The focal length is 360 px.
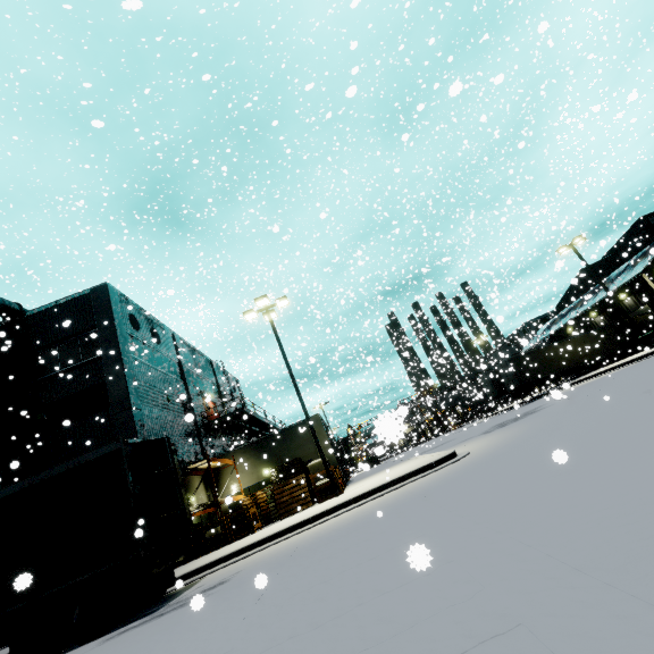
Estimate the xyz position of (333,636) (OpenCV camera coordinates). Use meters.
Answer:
(0.05, 2.38, 2.79)

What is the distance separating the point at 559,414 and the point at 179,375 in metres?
23.5

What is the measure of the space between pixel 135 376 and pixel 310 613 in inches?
757

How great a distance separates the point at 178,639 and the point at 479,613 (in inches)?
176

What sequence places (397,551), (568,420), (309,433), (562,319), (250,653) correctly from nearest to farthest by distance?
(250,653), (397,551), (568,420), (309,433), (562,319)

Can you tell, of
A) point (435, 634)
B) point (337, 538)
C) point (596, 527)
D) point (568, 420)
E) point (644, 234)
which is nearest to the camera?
point (435, 634)

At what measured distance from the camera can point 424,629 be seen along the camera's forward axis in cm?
230

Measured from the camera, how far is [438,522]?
4.80 meters

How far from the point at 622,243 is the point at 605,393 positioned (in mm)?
33182

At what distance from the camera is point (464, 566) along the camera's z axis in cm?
299

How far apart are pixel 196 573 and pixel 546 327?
4984 centimetres

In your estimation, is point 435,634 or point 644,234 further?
point 644,234

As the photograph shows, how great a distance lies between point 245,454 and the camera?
80.1ft

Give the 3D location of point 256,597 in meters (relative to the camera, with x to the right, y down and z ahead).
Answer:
(-1.01, 3.86, 5.17)

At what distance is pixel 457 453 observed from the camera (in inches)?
527

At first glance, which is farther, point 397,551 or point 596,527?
point 397,551

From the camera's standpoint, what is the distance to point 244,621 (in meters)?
4.23

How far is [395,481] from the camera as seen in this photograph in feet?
38.1

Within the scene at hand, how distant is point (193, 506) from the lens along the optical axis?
20.5 m

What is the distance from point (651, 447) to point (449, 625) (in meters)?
3.33

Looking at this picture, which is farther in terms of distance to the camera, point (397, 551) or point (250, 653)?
point (397, 551)

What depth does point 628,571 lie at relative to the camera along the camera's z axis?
197cm

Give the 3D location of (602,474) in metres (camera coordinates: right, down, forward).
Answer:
(2.89, 1.55, 3.81)
